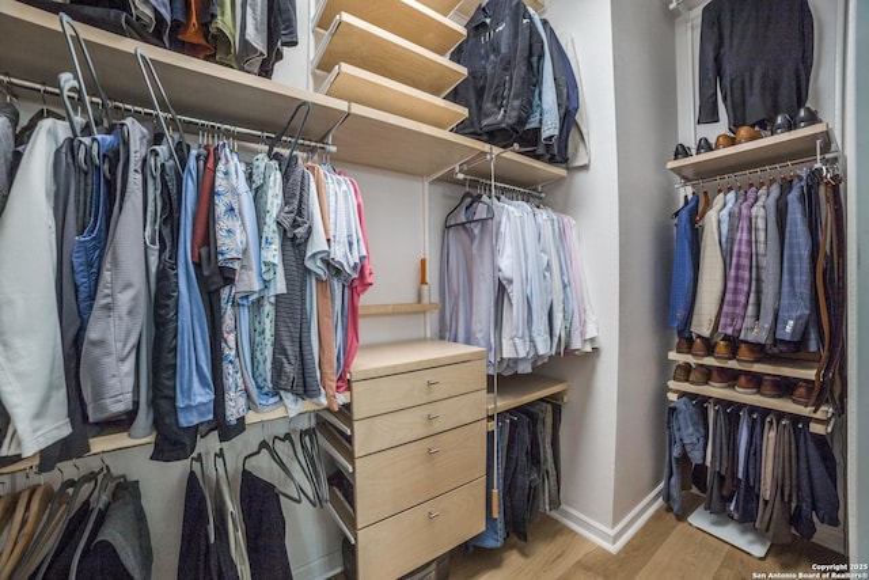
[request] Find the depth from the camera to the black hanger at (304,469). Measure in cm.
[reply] 117.9 cm
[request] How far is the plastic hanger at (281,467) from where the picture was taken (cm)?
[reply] 114.5 cm
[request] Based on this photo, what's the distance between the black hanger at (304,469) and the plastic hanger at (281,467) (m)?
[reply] 0.066 m
